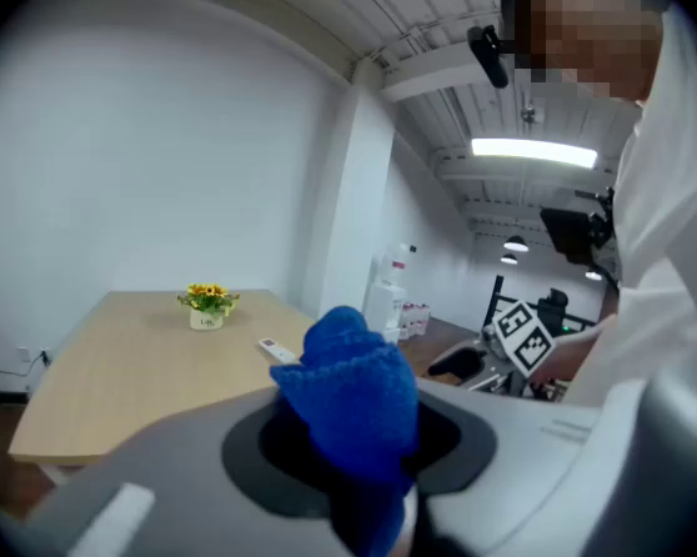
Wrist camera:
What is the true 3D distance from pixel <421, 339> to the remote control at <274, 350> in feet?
approx 8.8 feet
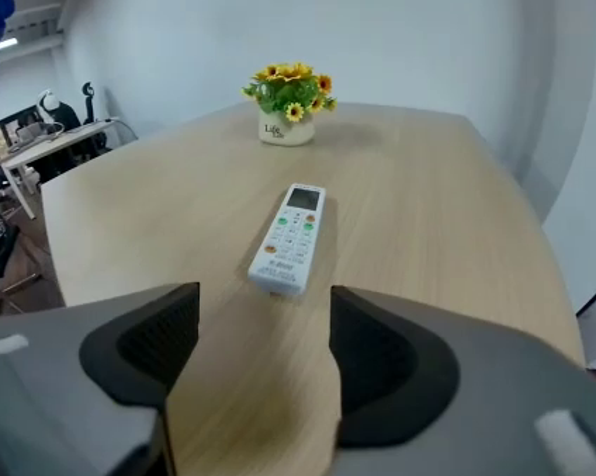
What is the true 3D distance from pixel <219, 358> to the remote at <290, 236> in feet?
approx 0.3 feet
